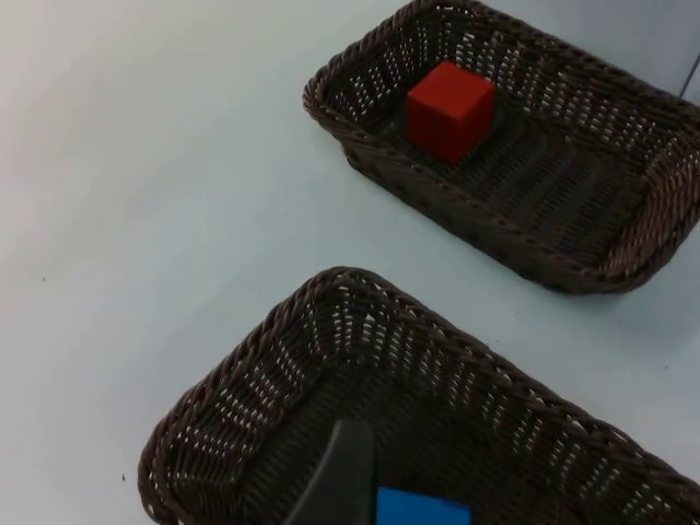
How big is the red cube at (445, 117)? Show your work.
Actual size ~ 6.8 cm
Opposite edges: (428, 151), (469, 71)
Size in pixels = sqrt((469 - 428)**2 + (151 - 71)**2) = 90 px
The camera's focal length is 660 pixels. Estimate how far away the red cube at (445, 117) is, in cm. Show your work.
Distance = focal length * actual size / size in pixels = 660 * 6.8 / 90 = 49.9 cm
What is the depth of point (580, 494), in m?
0.389
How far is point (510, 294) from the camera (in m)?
0.494
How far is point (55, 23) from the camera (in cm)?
68.6
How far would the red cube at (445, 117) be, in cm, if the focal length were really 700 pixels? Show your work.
Distance = focal length * actual size / size in pixels = 700 * 6.8 / 90 = 52.9 cm
